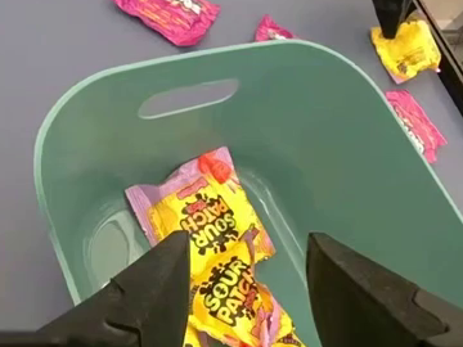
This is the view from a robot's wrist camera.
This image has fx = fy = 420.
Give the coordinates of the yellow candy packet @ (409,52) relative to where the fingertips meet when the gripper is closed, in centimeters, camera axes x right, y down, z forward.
[19.8, -15.0, 33.3]

